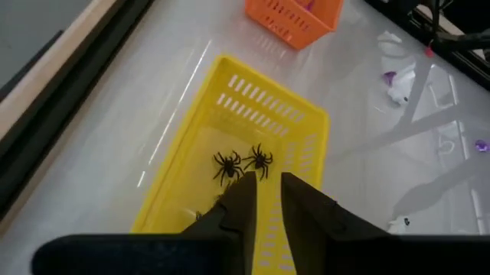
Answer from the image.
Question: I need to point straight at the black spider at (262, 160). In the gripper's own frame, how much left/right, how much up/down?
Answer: Right: 0.4 cm, then down: 4.4 cm.

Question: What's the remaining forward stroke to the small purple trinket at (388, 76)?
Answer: 31.0 cm.

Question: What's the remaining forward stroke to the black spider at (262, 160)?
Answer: 11.9 cm.

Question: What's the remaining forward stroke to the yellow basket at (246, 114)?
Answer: 13.7 cm.

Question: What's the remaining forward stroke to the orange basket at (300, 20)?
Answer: 21.3 cm.

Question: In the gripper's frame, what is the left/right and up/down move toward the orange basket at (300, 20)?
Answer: Right: 5.0 cm, then up: 8.8 cm.

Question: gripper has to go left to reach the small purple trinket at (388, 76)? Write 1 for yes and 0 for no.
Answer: 0

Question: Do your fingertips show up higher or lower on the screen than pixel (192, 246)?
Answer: Higher.

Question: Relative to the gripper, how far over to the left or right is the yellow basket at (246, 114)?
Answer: Left: 1.2 cm.

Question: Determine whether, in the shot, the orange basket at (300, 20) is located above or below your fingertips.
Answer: Above.

